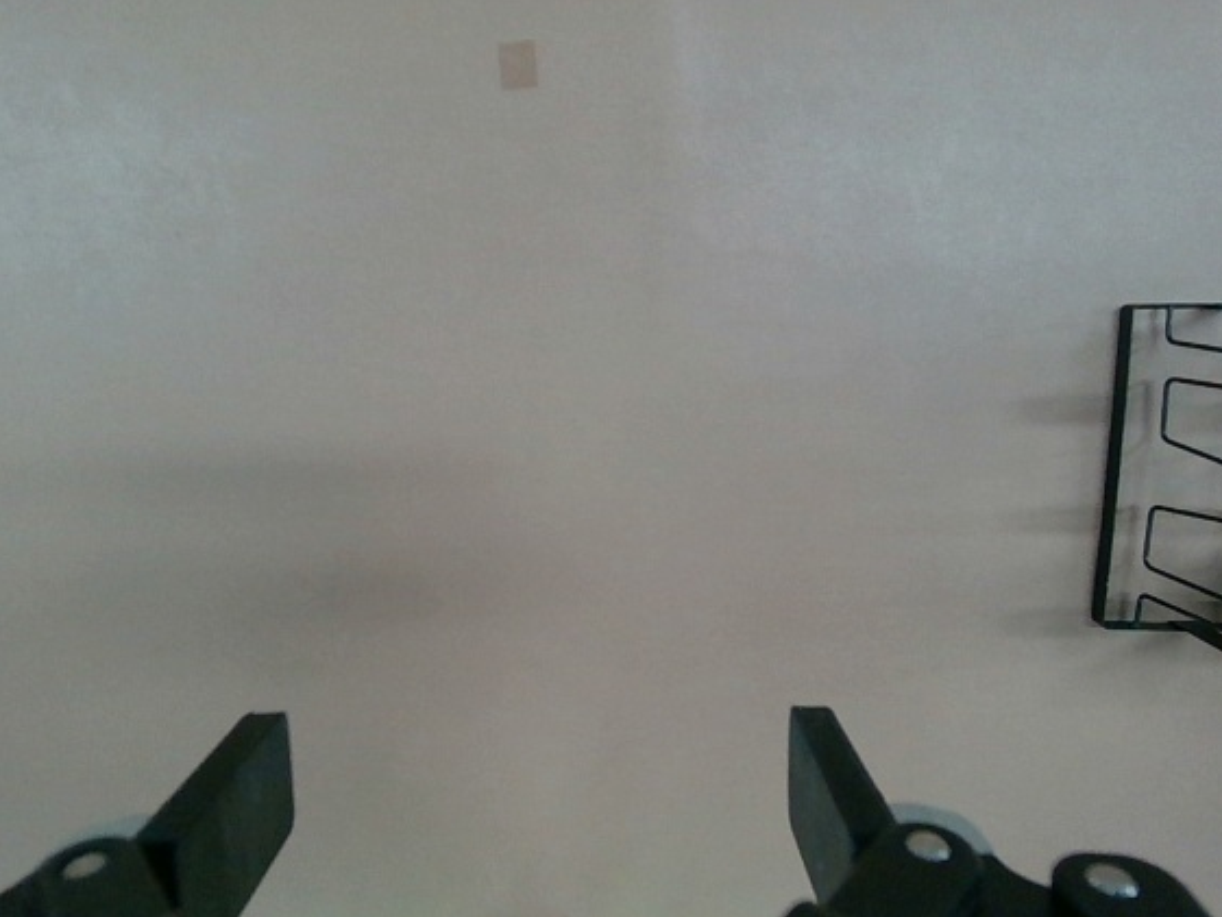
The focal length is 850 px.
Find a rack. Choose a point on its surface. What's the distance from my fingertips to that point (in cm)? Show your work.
Where the fingertips would meet: pixel (544, 725), depth ≈ 16.4 cm
Rack: pixel (1192, 554), depth ≈ 59.0 cm
Ahead = object depth − fingertip depth = 59.0 − 16.4 = 42.6 cm
Right of the fingertips ≈ 43.0 cm
Down from the fingertips ≈ 4.3 cm
Straight-line distance = √(ahead² + right² + down²) = √(42.6² + 43.0² + 4.3²) = 60.7 cm
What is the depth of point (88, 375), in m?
0.577
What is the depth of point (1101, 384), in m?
0.575
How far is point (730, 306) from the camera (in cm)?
57.0
